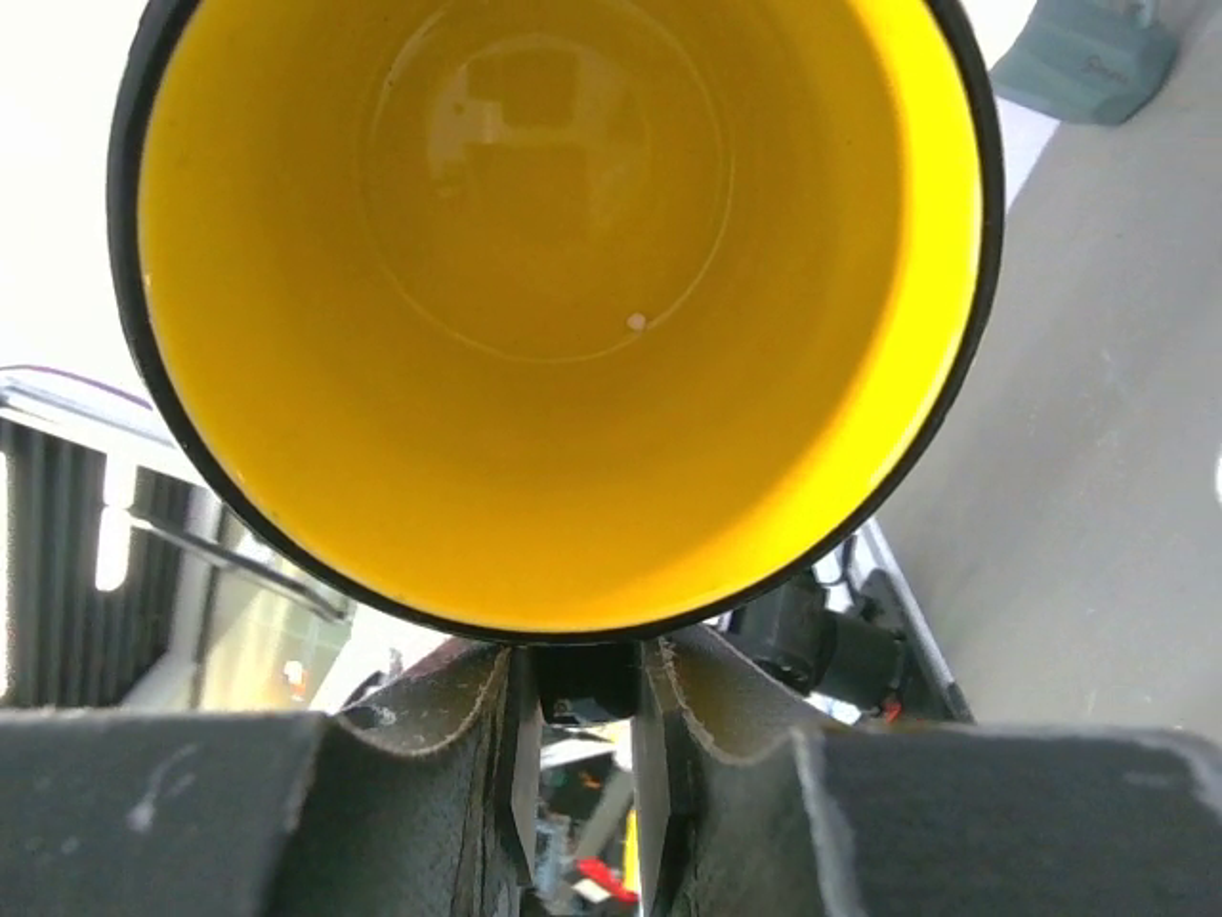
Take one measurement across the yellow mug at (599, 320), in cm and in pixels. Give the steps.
Real size ≈ 9.9 cm
Edges: (125, 320), (984, 320)
Apparent size = 984 − 125 = 859 px
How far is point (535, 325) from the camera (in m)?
0.136
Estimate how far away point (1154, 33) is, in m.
0.483
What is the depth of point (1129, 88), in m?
0.498
